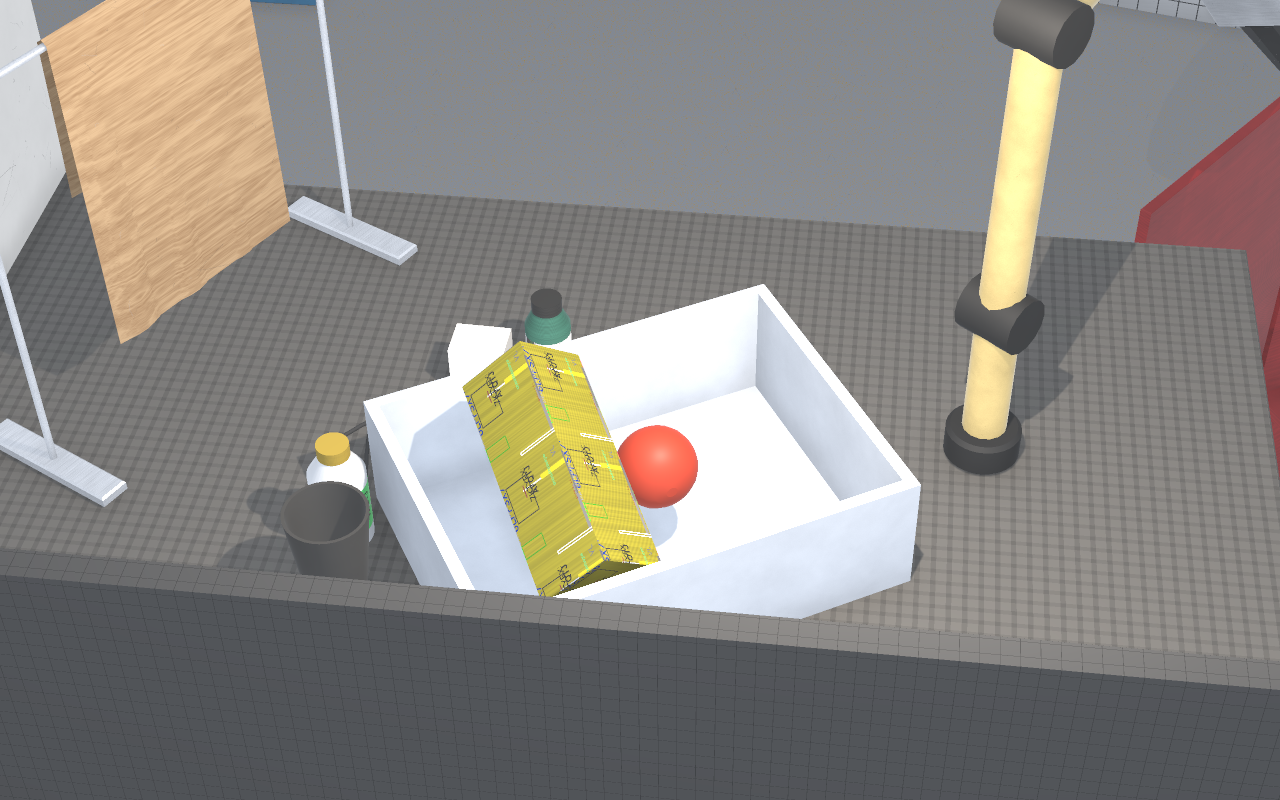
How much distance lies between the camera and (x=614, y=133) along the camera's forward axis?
12.713ft

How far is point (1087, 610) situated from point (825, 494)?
263 millimetres

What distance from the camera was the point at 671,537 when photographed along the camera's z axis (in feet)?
6.096

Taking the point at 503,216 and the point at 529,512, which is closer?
the point at 529,512

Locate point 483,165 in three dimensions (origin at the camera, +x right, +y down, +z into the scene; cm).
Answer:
(-29.2, -43.7, 380.3)

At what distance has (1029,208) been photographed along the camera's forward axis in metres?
1.727

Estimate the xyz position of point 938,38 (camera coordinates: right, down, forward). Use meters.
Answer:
(0.601, -0.728, 4.108)

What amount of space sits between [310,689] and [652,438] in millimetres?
630

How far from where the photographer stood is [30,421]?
198.9 centimetres

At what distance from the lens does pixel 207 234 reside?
198.3 cm

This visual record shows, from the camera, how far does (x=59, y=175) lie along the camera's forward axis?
7.480 feet

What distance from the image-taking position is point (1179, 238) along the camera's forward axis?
2.389 m

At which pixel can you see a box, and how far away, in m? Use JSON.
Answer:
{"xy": [558, 469], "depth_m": 1.686}

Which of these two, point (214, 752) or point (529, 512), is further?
point (529, 512)

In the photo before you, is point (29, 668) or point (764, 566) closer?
point (29, 668)

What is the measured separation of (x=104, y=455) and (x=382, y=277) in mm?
361

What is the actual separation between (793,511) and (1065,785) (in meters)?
0.748

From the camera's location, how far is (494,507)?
1889 millimetres
